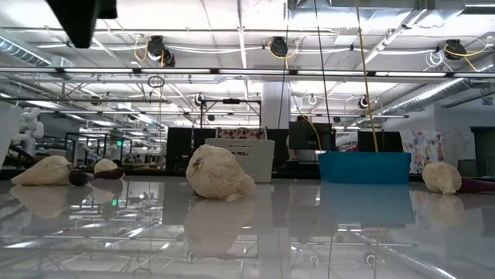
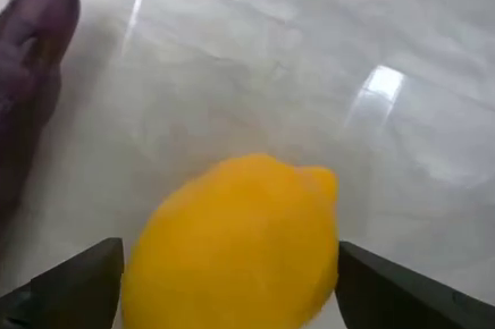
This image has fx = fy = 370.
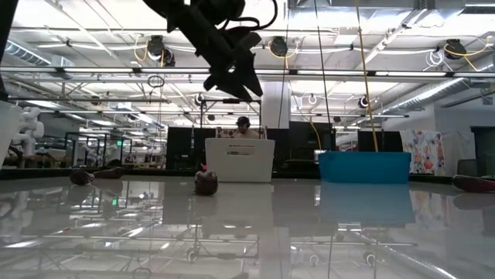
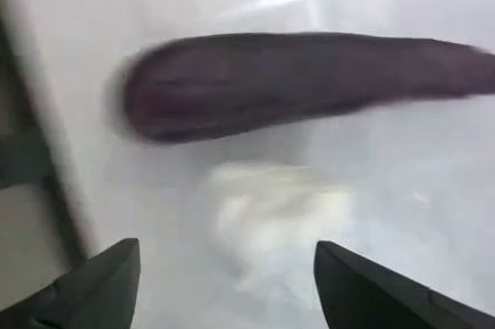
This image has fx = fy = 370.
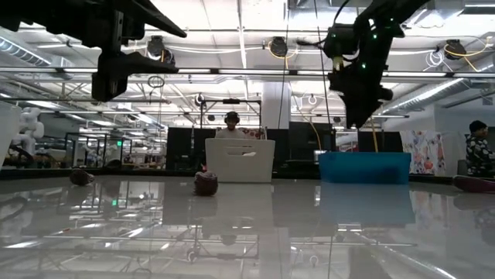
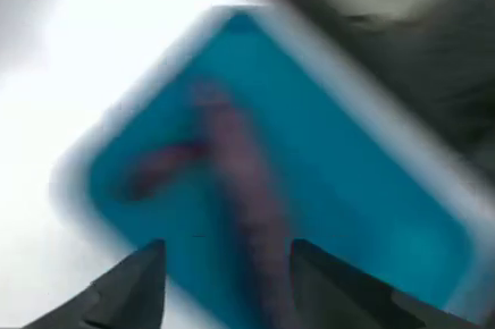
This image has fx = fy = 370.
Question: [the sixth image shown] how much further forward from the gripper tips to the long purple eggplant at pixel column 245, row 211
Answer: The gripper's remaining advance to be level with the long purple eggplant at pixel column 245, row 211 is 110 mm.

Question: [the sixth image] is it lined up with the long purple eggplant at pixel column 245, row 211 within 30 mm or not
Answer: No.

